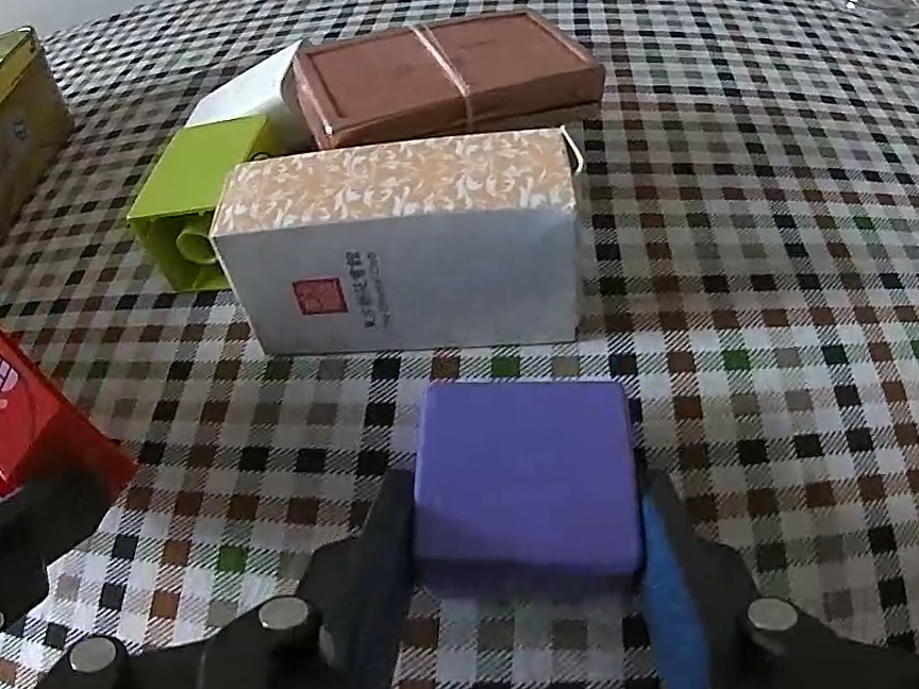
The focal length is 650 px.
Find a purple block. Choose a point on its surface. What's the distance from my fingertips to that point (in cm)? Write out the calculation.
Where the fingertips would meet: at (526, 493), depth ≈ 12.9 cm
Purple block: at (528, 479), depth ≈ 10.6 cm
Forward = object depth - fingertip depth = 10.6 - 12.9 = -2.3 cm
Right of the fingertips ≈ 0.0 cm
Down from the fingertips ≈ -0.9 cm
Distance = √(forward² + right² + down²) = √((-2.3)² + 0.0² + (-0.9)²) = 2.5 cm
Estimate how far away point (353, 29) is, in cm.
25.8
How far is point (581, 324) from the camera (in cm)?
15.1
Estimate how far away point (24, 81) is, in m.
0.187
